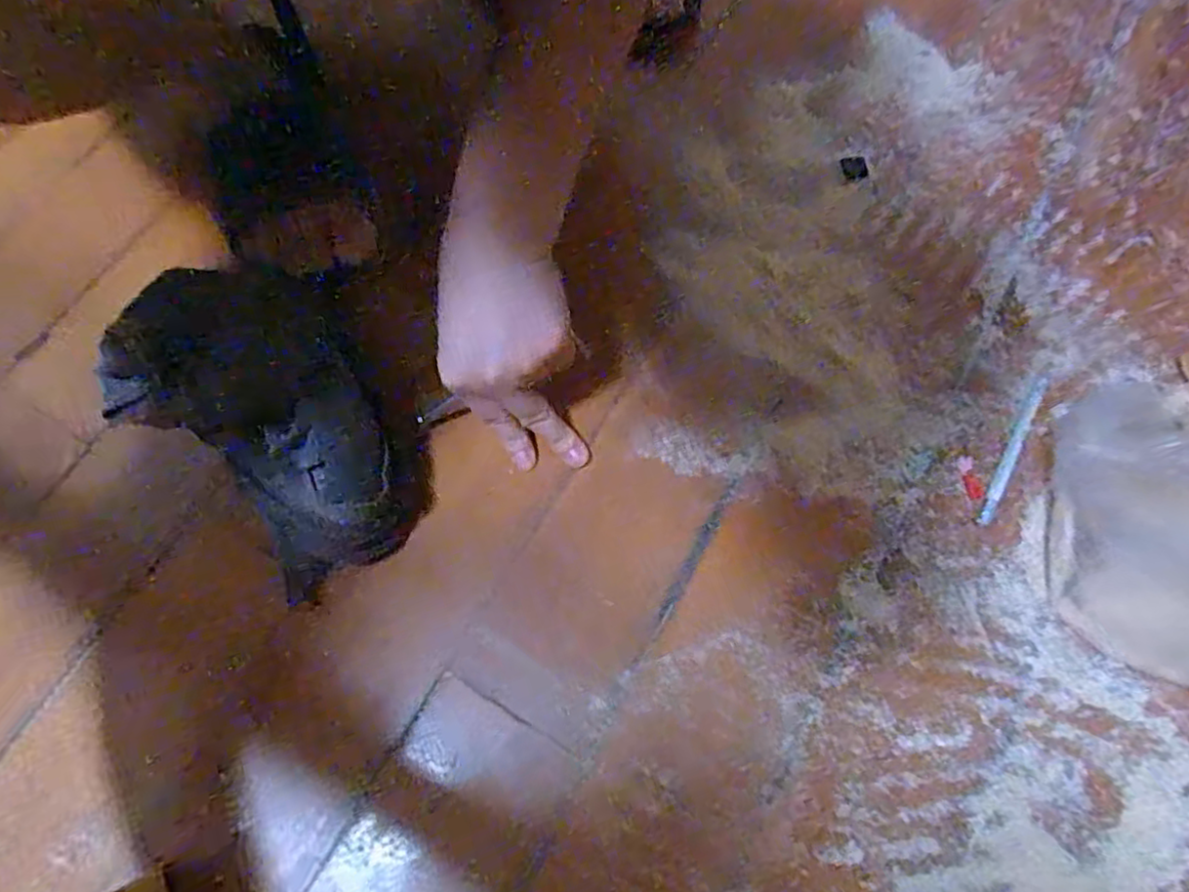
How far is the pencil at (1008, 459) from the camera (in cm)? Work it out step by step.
Edges: (1041, 376), (983, 525)
True size parallel to the image plane ≈ 9.5 cm
Apparent size = sqrt((1041 - 983)^2 + (525 - 376)^2) = 160 px
Focal length ≈ 670 px
Distance from the camera = focal length * true size / apparent size = 670 * 9.5 / 160 = 39.8 cm
